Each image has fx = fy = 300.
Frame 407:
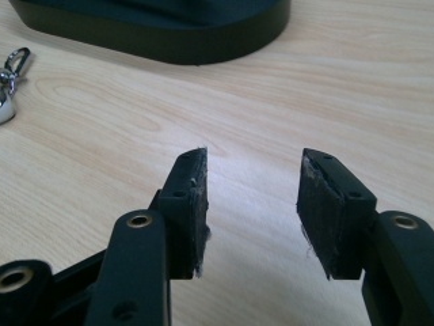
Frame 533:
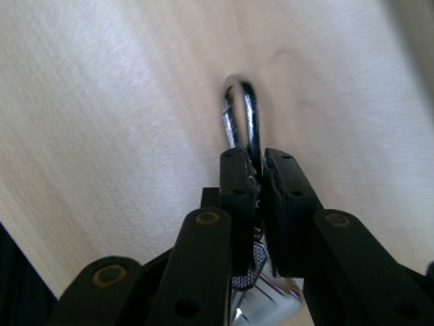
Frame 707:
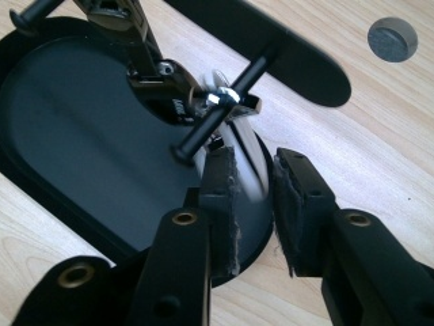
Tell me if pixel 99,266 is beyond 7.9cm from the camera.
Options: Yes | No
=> No
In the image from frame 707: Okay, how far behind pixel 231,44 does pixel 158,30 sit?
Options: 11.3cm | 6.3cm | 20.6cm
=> 20.6cm
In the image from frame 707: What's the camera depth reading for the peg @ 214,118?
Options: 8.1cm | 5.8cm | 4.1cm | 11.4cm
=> 8.1cm
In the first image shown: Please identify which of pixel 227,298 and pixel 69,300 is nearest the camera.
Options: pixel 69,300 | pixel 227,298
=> pixel 69,300
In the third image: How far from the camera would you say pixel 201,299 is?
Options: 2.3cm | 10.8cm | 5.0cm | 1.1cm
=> 5.0cm
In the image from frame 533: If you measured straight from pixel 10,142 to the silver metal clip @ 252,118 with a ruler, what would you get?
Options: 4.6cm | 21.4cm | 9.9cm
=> 9.9cm
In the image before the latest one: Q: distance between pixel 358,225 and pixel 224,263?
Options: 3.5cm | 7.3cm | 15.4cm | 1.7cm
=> 3.5cm
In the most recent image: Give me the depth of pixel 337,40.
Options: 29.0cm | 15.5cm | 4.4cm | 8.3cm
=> 29.0cm
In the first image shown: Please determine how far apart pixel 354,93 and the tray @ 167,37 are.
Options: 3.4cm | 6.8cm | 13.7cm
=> 13.7cm
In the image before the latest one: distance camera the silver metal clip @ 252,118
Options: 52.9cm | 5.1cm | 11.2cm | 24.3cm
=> 11.2cm
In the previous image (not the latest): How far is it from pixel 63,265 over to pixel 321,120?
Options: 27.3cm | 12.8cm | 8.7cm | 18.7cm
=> 12.8cm
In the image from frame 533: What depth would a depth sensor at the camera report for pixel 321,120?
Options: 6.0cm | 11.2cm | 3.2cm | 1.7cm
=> 11.2cm
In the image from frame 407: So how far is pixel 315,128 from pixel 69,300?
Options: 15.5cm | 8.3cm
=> 15.5cm
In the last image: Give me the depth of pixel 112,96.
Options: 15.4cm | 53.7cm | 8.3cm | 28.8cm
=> 28.8cm
